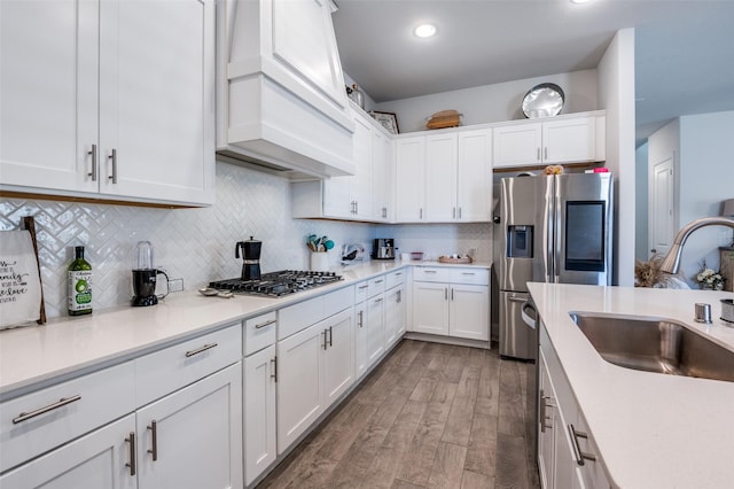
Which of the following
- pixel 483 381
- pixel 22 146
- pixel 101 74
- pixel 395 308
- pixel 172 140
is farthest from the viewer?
pixel 395 308

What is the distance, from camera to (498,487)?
5.42ft

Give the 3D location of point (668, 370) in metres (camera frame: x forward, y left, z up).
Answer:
(1.27, -1.11, -0.46)

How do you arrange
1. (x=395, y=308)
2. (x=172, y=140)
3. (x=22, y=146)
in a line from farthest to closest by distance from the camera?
(x=395, y=308)
(x=172, y=140)
(x=22, y=146)

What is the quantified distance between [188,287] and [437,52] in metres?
2.96

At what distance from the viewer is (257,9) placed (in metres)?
1.70

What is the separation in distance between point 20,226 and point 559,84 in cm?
448

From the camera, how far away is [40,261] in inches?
52.4

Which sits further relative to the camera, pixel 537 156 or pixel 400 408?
pixel 537 156

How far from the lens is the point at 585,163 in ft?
11.2

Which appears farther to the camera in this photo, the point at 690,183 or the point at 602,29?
the point at 690,183

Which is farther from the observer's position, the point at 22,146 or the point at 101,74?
the point at 101,74

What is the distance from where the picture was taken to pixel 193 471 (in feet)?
4.11

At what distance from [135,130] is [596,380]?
5.66ft

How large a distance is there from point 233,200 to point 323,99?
0.88 meters

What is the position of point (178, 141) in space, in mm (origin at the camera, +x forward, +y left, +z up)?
(1541, 849, 462)

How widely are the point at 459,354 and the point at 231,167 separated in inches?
108

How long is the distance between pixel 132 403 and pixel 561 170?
3.56m

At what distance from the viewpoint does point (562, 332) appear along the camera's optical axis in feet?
3.66

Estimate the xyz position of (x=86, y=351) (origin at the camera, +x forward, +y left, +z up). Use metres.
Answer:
(0.98, 0.80, -0.31)

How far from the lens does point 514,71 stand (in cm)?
365

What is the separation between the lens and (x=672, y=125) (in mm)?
5402

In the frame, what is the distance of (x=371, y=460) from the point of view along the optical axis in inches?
72.5
